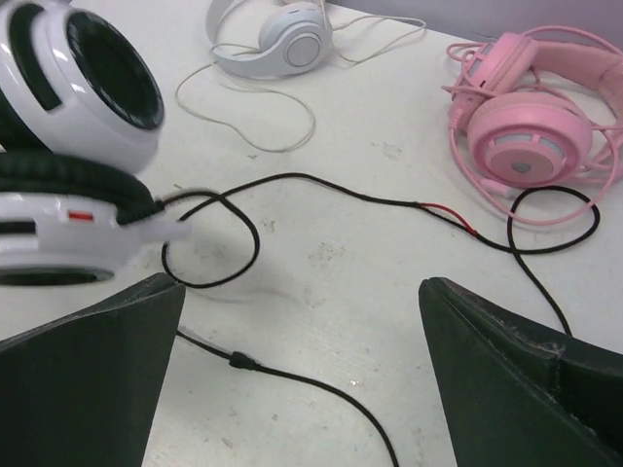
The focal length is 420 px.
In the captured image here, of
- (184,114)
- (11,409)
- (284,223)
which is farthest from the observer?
(184,114)

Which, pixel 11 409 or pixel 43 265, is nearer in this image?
pixel 11 409

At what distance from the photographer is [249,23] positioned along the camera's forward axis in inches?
23.78

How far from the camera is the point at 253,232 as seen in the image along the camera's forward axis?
1.462 feet

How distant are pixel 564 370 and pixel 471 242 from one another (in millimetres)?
366

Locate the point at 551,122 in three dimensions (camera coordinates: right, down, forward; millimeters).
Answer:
(201, -93, 353)

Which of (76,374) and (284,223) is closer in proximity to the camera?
(76,374)

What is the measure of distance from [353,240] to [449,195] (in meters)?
0.113

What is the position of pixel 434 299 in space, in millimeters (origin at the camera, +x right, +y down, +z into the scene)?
(39, 21, 136)

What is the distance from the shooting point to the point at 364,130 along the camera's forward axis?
1.619 feet

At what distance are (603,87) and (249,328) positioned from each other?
18.03 inches

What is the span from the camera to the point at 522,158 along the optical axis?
37.9 centimetres

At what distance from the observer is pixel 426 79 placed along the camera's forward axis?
1.708 ft

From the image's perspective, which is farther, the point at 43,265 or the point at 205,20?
the point at 205,20

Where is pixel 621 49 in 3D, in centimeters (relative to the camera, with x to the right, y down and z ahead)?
(34.6, -20.6, 46.9)

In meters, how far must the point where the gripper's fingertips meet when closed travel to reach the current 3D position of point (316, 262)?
0.275

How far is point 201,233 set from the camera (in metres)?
0.453

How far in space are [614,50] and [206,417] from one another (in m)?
0.558

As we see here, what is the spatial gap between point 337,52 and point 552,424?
22.02 inches

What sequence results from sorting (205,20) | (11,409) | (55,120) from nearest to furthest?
(11,409) → (55,120) → (205,20)

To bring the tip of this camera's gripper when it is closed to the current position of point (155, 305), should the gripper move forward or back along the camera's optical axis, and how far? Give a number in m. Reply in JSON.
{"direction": "back", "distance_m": 0.023}

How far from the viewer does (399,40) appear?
557 millimetres

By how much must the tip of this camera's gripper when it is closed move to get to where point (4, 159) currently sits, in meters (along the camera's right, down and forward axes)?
(-0.132, -0.051, 0.035)

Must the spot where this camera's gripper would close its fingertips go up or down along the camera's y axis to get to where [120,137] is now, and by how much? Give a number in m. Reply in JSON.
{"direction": "up", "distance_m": 0.066}

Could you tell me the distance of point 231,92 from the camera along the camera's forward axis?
1.789 ft

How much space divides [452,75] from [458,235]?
223 mm

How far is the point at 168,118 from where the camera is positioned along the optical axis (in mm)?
536
